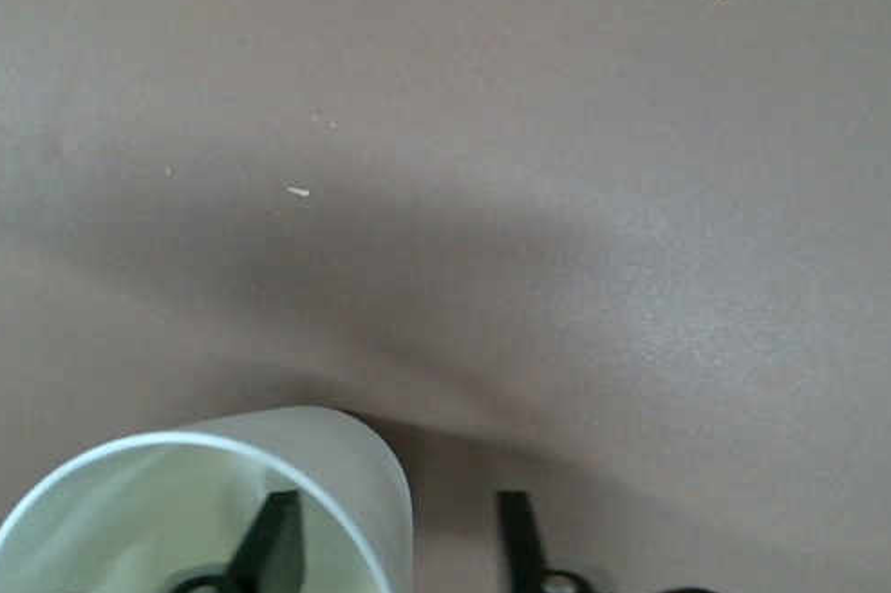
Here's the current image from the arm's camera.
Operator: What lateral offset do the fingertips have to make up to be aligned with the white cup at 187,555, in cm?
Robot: Around 5 cm left.
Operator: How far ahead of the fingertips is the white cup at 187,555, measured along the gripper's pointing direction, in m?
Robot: 0.01 m along the approach axis.
